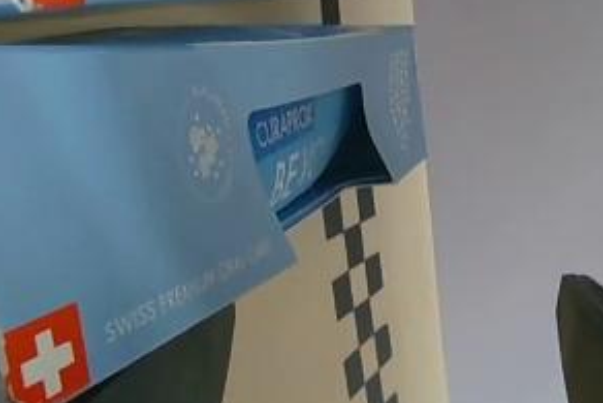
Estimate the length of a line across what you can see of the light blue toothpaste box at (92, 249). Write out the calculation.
Actual size ≈ 3.8 cm
Opposite edges: (73, 41), (104, 379)
Size in the image = √((104 - 73)² + (379 - 41)²) = 339 px
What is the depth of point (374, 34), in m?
0.187
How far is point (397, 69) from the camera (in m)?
0.203
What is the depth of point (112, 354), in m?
0.093
